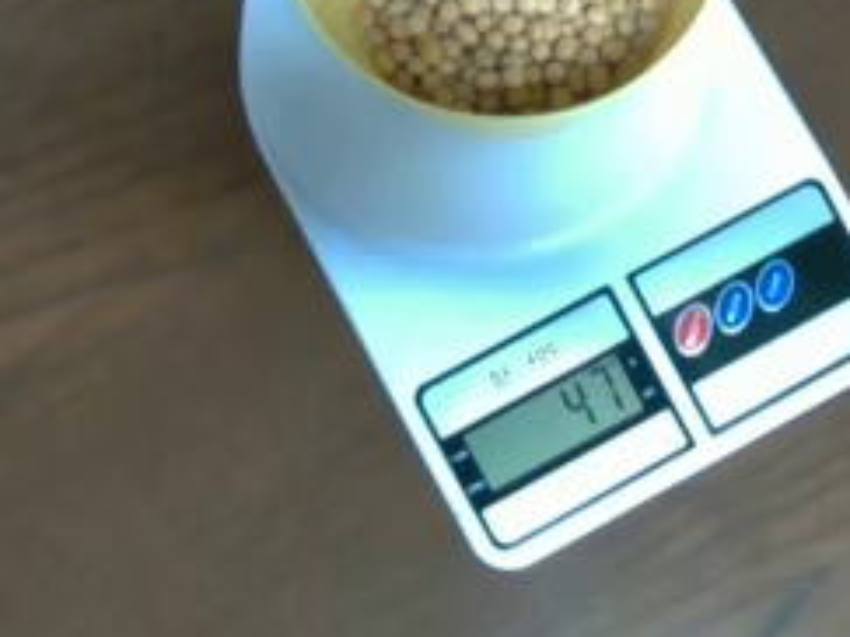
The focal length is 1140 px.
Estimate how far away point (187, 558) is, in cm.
34.8
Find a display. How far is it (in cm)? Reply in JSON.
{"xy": [536, 432], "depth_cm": 34.0}
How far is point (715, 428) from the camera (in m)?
0.34
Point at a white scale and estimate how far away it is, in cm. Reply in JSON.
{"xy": [606, 348], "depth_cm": 34.3}
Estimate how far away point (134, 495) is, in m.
0.35
